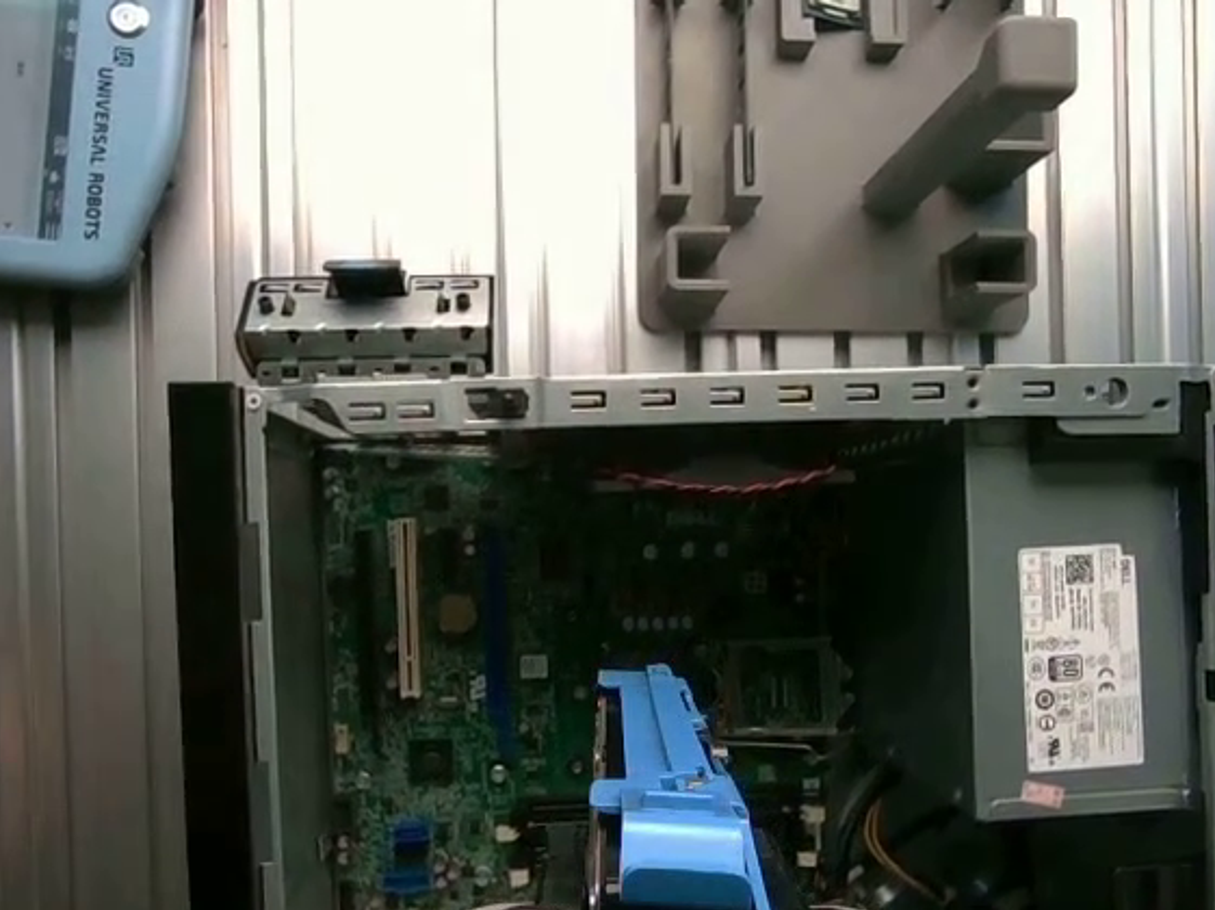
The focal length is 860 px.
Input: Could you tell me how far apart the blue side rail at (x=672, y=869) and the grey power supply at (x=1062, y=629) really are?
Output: ~236 millimetres
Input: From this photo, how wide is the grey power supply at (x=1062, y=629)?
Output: ~118 millimetres
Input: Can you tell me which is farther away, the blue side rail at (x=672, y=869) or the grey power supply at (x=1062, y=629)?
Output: the grey power supply
